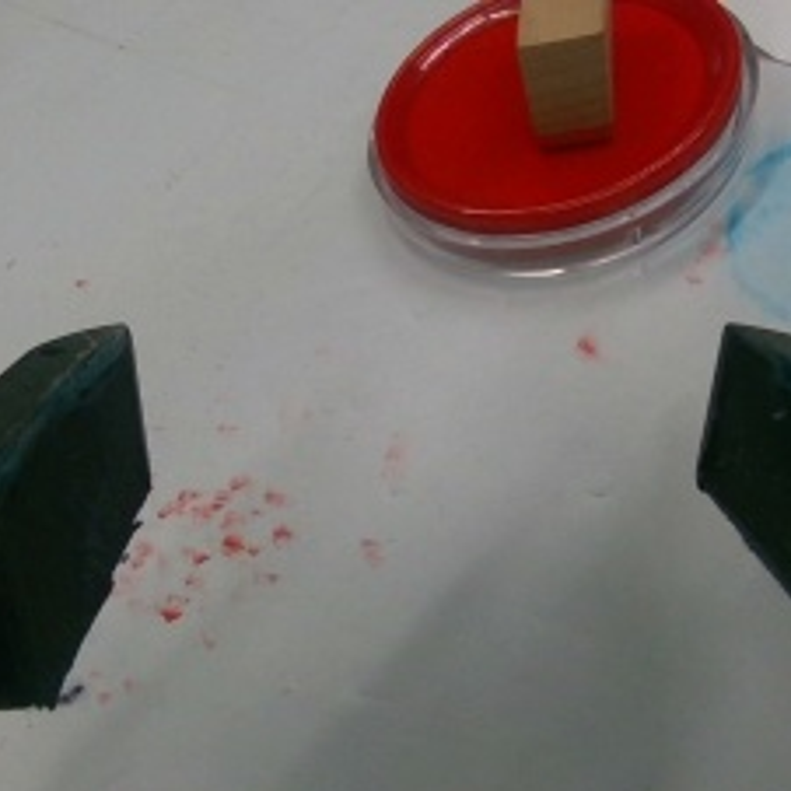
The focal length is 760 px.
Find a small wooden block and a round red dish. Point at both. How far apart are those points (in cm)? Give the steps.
Small wooden block: at (561, 113), depth ~ 14.2 cm
Round red dish: at (470, 169), depth ~ 15.5 cm
Difference in the image plane ~ 1.7 cm
Depth difference = 15.5 - 14.2 = 1.3 cm
Total distance = sqrt(difference in the image plane**2 + depth difference**2) = sqrt(1.7**2 + 1.3**2) = 2.1 cm
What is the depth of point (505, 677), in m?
0.117
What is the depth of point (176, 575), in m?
0.146
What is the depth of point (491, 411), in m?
0.141
